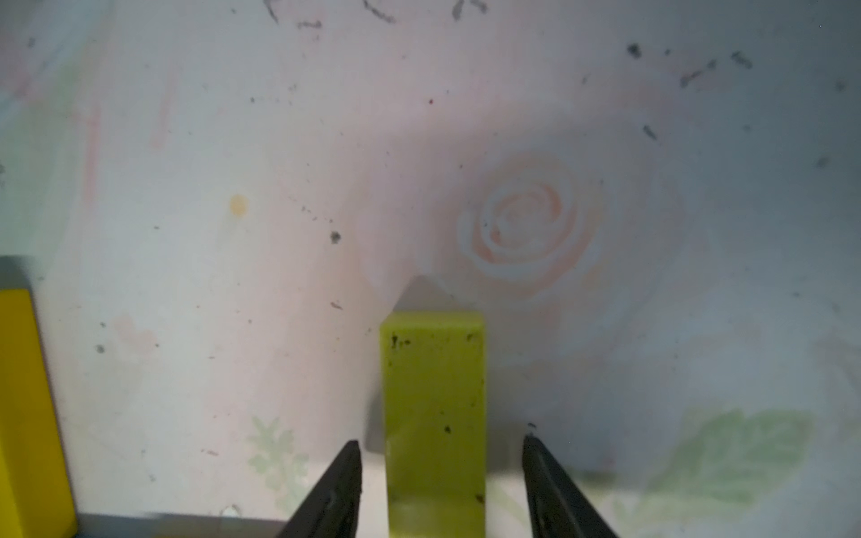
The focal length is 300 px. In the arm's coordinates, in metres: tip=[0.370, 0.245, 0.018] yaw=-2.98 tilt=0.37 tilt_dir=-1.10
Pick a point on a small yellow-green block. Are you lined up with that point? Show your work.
Small yellow-green block: at (433, 373)
Going straight down, the gripper lands at: (433, 447)
Gap right in the image ≈ 0.001 m
Gap up in the image ≈ 0.027 m
Image right, in the arm's axes = (cos(yaw), sin(yaw)) = (cos(-2.98), sin(-2.98)) = (-0.987, -0.161)
Image up, in the arm's axes = (-sin(yaw), cos(yaw)) = (0.161, -0.987)
Move = gap right * image right + gap up * image up = 0.001 * (-0.987, -0.161) + 0.027 * (0.161, -0.987) = (0.003, -0.027) m
New position = tip + move = (0.370, 0.245) + (0.003, -0.027) = (0.373, 0.218) m
Distance to move = sqrt(0.003^2 + (-0.027)^2) = 0.027 m
Lined up (within 0.02 m)? 0.027 >= 0.02, so no
